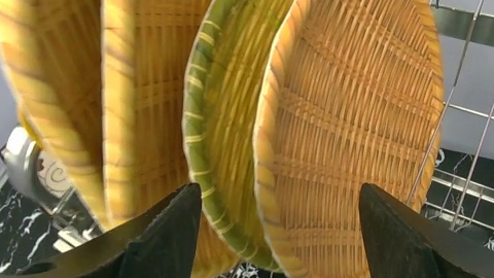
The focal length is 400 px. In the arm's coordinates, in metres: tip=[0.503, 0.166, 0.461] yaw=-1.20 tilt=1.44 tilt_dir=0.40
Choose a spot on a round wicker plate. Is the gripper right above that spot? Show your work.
Round wicker plate: at (349, 109)
Spot straight below the gripper: (288, 212)
Gap right in the picture ~ 0.030 m
Gap up in the picture ~ 0.066 m
Picture right, in the arm's axes = (cos(yaw), sin(yaw)) = (cos(-1.20), sin(-1.20)) = (0.362, -0.932)
Picture up, in the arm's axes = (-sin(yaw), cos(yaw)) = (0.932, 0.362)
Move = gap right * picture right + gap up * picture up = 0.030 * (0.362, -0.932) + 0.066 * (0.932, 0.362) = (0.072, -0.004) m
Goal = tip + move = (0.503, 0.166) + (0.072, -0.004) = (0.575, 0.162) m
Distance to move = sqrt(0.072**2 + (-0.004)**2) = 0.072 m
Lined up (within 0.02 m)? 0.072 >= 0.02, so no
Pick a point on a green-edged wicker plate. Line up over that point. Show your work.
Green-edged wicker plate: at (246, 11)
Spot straight below the gripper: (288, 212)
Gap right in the picture ~ -0.012 m
Gap up in the picture ~ 0.084 m
Picture right, in the arm's axes = (cos(yaw), sin(yaw)) = (cos(-1.20), sin(-1.20)) = (0.362, -0.932)
Picture up, in the arm's axes = (-sin(yaw), cos(yaw)) = (0.932, 0.362)
Move = gap right * picture right + gap up * picture up = -0.012 * (0.362, -0.932) + 0.084 * (0.932, 0.362) = (0.074, 0.042) m
Goal = tip + move = (0.503, 0.166) + (0.074, 0.042) = (0.577, 0.208) m
Distance to move = sqrt(0.074**2 + 0.042**2) = 0.085 m
Lined up to begin with (within 0.02 m)? 0.085 >= 0.02, so no
